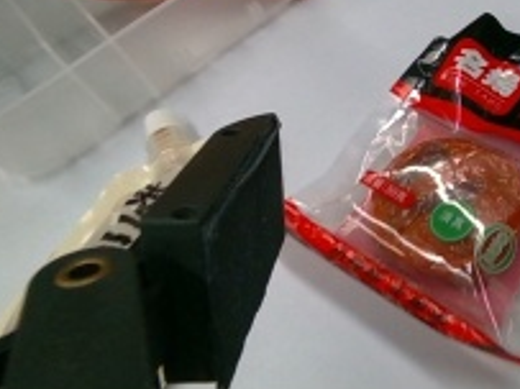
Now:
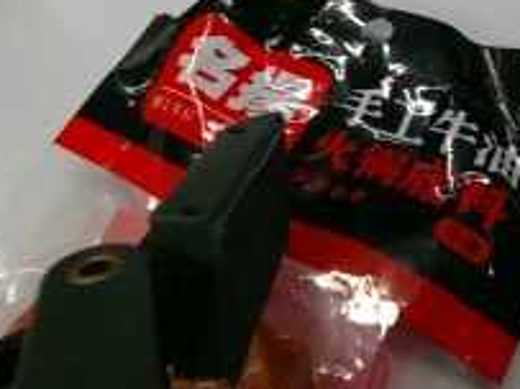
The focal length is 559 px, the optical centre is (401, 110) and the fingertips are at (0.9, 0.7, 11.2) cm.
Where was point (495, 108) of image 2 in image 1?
out of view
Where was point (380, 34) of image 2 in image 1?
out of view
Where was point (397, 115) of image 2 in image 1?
out of view
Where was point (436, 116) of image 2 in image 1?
out of view
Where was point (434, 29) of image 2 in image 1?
out of view
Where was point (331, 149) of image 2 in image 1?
out of view
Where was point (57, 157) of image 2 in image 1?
[391, 98]
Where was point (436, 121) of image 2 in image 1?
out of view
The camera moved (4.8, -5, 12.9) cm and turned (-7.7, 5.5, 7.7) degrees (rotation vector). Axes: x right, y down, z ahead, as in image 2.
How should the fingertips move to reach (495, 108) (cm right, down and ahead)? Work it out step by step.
In image 1: out of view, so can't triangulate
Estimated depth: about 11.9 cm
Right of the camera = (x - centre x) * depth / focal length = (495 - 401) * 11.9 / 559 = 2.0 cm
Down from the camera = (y - centre y) * depth / focal length = (108 - 110) * 11.9 / 559 = 0.0 cm
Offset = (right, down, depth) - fingertips = (2.0, 0.0, 11.9) - (0.9, 0.7, 11.2) = (1.1, -0.7, 0.7) cm
Is that point where the fingertips would close? maybe
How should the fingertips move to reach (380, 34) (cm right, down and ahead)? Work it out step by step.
In image 1: out of view, so can't triangulate
Estimated depth: about 13.3 cm
Right of the camera = (x - centre x) * depth / focal length = (380 - 401) * 13.3 / 559 = -0.5 cm
Down from the camera = (y - centre y) * depth / focal length = (34 - 110) * 13.3 / 559 = -1.8 cm
Offset = (right, down, depth) - fingertips = (-0.5, -1.8, 13.3) - (0.9, 0.7, 11.2) = (-1.4, -2.5, 2.1) cm
Is that point where the fingertips would close? no
